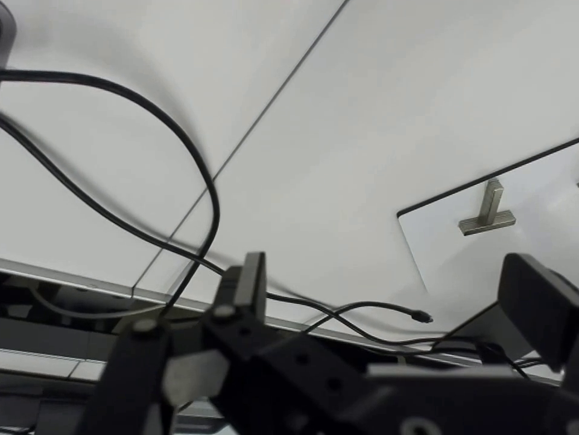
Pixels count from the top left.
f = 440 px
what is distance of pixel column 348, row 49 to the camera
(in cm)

33.1 cm.

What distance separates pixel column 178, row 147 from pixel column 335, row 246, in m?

Approximately 0.221 m.

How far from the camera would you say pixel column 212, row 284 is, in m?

0.528 m or so.

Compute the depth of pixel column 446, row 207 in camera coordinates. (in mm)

Close to 487 mm.

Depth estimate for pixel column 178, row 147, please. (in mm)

Close to 374 mm.

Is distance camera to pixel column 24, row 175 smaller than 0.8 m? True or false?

true

